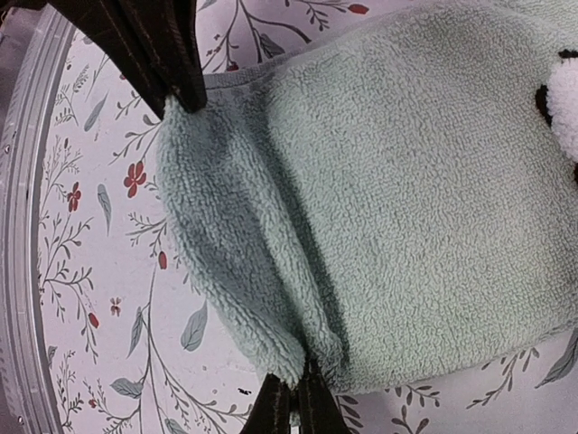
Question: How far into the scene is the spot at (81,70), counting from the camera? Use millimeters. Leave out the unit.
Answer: 191

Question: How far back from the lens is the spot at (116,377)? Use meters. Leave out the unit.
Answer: 0.138

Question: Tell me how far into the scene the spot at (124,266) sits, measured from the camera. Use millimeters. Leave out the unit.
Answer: 143

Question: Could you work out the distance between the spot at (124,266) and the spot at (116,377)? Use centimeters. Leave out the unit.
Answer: 6.6

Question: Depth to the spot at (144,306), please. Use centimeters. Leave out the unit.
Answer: 13.5

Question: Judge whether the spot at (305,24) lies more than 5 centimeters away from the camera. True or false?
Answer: True

